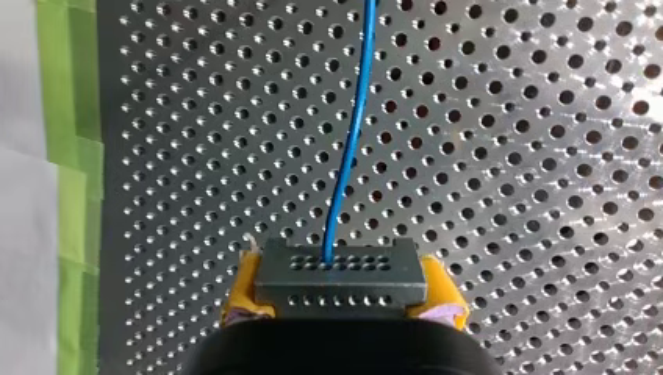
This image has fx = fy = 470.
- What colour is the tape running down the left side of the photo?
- Light green
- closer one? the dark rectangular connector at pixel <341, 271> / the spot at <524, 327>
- Looks like the dark rectangular connector at pixel <341, 271>.
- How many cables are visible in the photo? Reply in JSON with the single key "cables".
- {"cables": 1}
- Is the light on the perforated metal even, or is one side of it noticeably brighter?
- It is uneven, with the right side of the metal looking brighter and shinier.
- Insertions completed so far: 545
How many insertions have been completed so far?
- 545 insertions
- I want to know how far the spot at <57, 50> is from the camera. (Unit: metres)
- The spot at <57, 50> sits about 0.346 m away.
